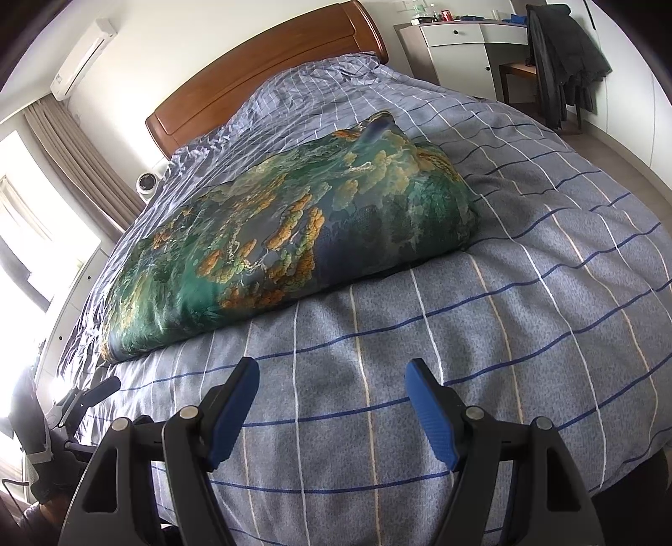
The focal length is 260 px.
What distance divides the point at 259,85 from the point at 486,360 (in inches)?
74.48

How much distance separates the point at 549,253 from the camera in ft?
0.417

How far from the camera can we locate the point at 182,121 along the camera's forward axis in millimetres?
1385

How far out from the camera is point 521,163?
0.646ft

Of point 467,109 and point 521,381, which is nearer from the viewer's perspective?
point 521,381

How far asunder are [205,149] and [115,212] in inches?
51.23

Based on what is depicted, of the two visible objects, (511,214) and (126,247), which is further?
(126,247)

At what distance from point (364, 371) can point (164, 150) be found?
227.6 cm

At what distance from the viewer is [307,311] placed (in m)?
0.183

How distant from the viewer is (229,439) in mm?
68

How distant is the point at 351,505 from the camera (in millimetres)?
94

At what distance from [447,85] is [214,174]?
1416mm

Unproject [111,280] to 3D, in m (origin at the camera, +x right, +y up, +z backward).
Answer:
(-0.721, 0.034, -0.616)

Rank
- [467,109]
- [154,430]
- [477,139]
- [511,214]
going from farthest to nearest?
[467,109]
[477,139]
[511,214]
[154,430]

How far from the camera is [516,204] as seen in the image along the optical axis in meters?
0.164

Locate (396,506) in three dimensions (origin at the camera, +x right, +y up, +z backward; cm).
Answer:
(3.1, -10.2, -8.7)

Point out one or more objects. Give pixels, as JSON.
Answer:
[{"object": "chair", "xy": [520, 69]}, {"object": "white desk", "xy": [457, 45]}, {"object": "blue-grey checked cover", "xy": [504, 318]}, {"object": "wooden headboard", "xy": [269, 63]}]

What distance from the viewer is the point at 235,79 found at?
122.3 centimetres
